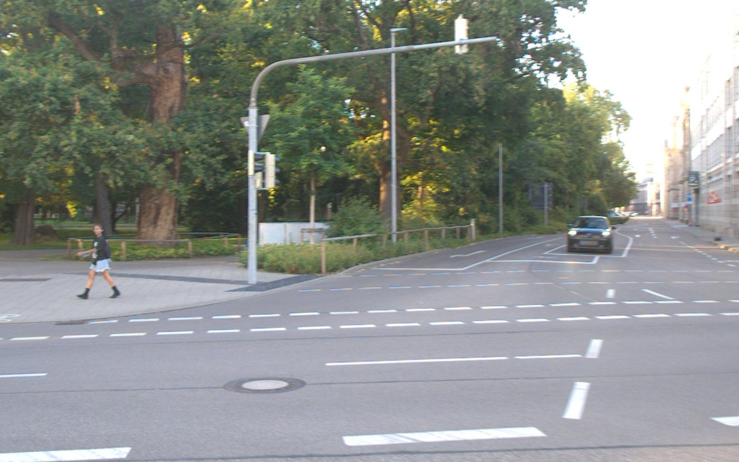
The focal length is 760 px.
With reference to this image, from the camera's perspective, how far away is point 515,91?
1649 inches

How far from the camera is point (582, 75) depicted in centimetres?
3584

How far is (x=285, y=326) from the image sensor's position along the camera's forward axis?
1233 centimetres

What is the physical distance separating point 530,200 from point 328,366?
54816 millimetres

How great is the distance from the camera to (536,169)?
184 feet

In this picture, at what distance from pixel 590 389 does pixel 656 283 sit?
12.0 meters

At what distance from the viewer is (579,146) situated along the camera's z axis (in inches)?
2606

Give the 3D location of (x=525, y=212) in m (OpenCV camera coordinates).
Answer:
(12.07, -1.36, 58.88)

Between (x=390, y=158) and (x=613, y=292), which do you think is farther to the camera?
(x=390, y=158)

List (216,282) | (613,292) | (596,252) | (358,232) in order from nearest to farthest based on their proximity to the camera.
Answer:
(613,292) < (216,282) < (358,232) < (596,252)

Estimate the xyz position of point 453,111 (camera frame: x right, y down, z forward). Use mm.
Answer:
(4095, -5525, 36913)

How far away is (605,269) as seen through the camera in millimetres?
22430

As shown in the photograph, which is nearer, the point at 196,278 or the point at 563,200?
the point at 196,278

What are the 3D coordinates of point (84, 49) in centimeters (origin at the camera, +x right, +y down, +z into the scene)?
(-1156, -703, 3082)

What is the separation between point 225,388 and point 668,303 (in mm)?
9534

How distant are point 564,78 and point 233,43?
596 inches

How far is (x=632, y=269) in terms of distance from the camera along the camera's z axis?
2242 centimetres

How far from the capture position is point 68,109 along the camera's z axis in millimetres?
26258

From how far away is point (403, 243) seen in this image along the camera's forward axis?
30.3 meters

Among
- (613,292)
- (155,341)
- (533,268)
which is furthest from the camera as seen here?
(533,268)

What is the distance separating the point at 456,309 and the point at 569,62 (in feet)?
74.4

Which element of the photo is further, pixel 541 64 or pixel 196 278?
pixel 541 64

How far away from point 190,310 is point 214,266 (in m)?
11.6
